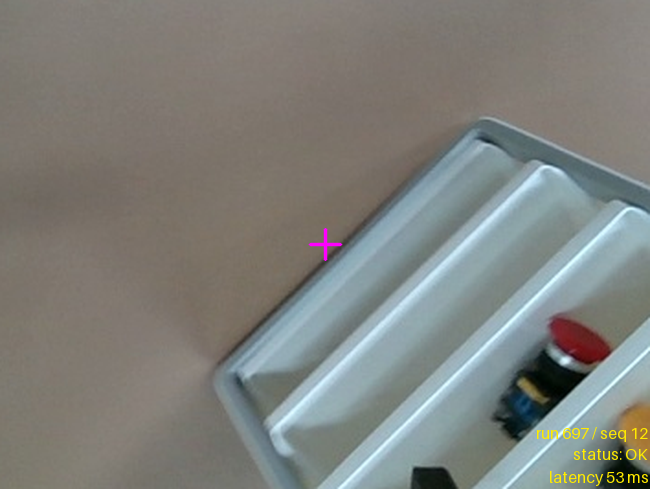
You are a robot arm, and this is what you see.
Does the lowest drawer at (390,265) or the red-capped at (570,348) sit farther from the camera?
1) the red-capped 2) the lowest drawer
2
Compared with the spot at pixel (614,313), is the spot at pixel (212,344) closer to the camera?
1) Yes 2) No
2
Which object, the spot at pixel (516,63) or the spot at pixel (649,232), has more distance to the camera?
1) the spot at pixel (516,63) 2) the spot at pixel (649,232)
1
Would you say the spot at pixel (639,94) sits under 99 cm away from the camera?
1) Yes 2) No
1
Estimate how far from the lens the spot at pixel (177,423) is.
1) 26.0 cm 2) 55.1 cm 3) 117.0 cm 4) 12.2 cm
2
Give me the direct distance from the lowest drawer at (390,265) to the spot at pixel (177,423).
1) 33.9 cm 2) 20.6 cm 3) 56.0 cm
2
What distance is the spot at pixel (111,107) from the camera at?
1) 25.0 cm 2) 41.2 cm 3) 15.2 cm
2
